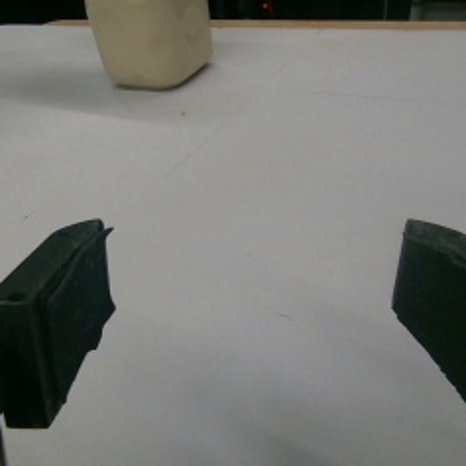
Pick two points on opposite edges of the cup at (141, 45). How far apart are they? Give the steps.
Actual size ≈ 9.6 cm
Edge pixels: (97, 45), (211, 45)
Size in the image = 211 - 97 = 114 px
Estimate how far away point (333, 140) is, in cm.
25.7
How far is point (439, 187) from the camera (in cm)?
21.0
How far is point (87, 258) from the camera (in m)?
0.087
